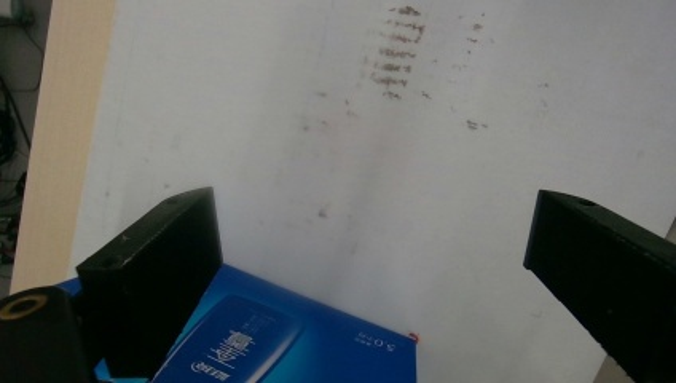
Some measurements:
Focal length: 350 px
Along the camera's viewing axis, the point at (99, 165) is 34 cm out.
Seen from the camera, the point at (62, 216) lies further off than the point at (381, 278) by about 8 cm.
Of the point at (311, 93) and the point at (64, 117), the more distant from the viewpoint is the point at (64, 117).
